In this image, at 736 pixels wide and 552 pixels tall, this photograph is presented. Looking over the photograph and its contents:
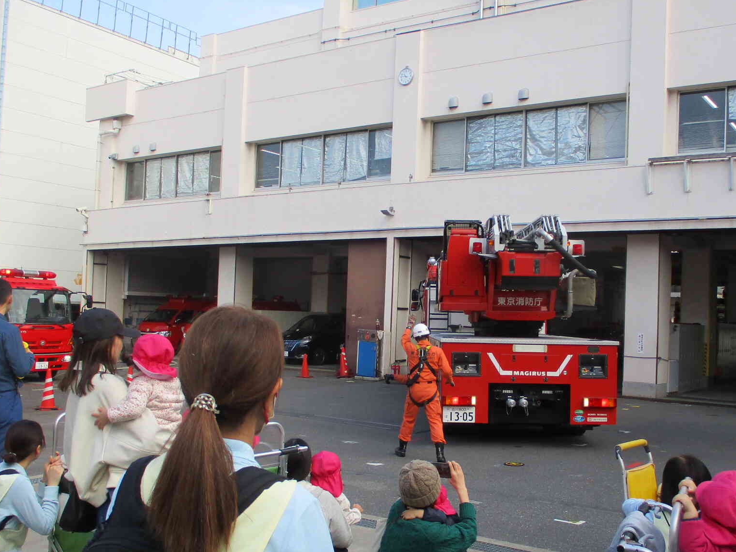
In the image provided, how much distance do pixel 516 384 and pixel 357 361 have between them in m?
11.1

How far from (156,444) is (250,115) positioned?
2158cm

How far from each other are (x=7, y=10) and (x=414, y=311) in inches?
1120

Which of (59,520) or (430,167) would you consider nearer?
(59,520)

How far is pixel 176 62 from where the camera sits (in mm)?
41916

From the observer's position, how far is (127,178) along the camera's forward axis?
28.7 metres

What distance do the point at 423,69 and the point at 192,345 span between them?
64.0 feet

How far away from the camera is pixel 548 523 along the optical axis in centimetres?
641

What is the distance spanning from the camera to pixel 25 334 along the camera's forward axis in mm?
17303

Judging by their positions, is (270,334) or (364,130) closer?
(270,334)

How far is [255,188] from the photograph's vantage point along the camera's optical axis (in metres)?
24.6

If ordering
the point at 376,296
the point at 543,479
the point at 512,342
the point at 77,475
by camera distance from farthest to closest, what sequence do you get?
the point at 376,296, the point at 512,342, the point at 543,479, the point at 77,475

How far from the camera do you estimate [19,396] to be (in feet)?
20.5

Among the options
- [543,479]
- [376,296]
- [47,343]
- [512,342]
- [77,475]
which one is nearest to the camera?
[77,475]

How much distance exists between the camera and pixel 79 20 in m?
36.9

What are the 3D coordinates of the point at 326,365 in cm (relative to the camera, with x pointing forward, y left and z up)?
(2553, 146, -316)

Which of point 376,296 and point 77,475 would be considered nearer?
point 77,475

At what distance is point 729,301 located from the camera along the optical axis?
23033 mm

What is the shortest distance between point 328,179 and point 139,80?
20.3 meters

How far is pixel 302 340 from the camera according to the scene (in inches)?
983

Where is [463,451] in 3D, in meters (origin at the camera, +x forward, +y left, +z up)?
(9.90, -1.33, -2.44)

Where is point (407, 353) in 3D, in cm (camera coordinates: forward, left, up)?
(935, -52, -101)

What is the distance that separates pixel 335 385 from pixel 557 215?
7004mm
